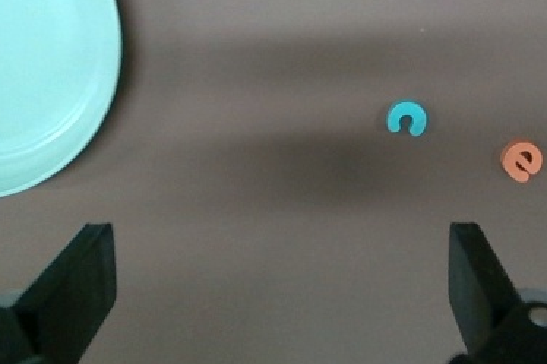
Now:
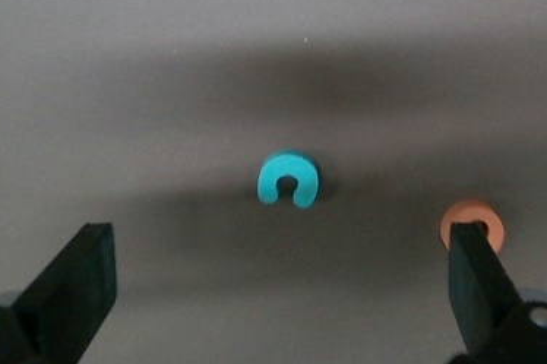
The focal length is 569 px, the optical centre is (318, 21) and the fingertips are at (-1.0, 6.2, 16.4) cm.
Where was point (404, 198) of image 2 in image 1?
[479, 134]
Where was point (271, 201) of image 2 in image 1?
[395, 130]
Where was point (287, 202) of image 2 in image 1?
[405, 132]
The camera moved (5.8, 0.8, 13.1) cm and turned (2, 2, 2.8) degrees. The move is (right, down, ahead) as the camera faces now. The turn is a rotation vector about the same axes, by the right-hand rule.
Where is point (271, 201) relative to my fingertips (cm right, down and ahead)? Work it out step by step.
In image 1: (395, 130)
Lens distortion: small
With the camera's turn undone = (395, 130) rotated by (-2, -2, -2.8) degrees = (381, 147)
Disparity in x = 381 - 271 = 110 px
Pixels from centre = 381 - 318 = 63 px
Depth = (focal length * move right - pixels from centre * move ahead) / disparity = (569 * 5.8 - 63 * 13.1) / 110 = (3300.2 - 825.3) / 110 = 2474.9 / 110 = 22.5 cm
Right of the camera = (x - centre x) * depth / focal length = (271 - 318) * 22.5 / 569 = -1.9 cm
Down from the camera = (y - centre y) * depth / focal length = (201 - 21) * 22.5 / 569 = 7.1 cm
Offset = (right, down, depth) - fingertips = (-1.9, 7.1, 22.5) - (-1.0, 6.2, 16.4) = (-0.9, 0.9, 6.1) cm
Between the fingers? no
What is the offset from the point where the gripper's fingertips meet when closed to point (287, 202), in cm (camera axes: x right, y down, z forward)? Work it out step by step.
In image 1: (405, 132)
Lens distortion: small
With the camera's turn undone = (405, 132) rotated by (-2, -2, -2.8) degrees = (391, 148)
Disparity in x = 391 - 287 = 104 px
Pixels from centre = 391 - 318 = 73 px
Depth = (focal length * move right - pixels from centre * move ahead) / disparity = (569 * 5.8 - 73 * 13.1) / 104 = (3300.2 - 956.3) / 104 = 2343.9 / 104 = 22.5 cm
Right of the camera = (x - centre x) * depth / focal length = (287 - 318) * 22.5 / 569 = -1.2 cm
Down from the camera = (y - centre y) * depth / focal length = (202 - 21) * 22.5 / 569 = 7.2 cm
Offset = (right, down, depth) - fingertips = (-1.2, 7.2, 22.5) - (-1.0, 6.2, 16.4) = (-0.2, 1.0, 6.1) cm
Between the fingers? no
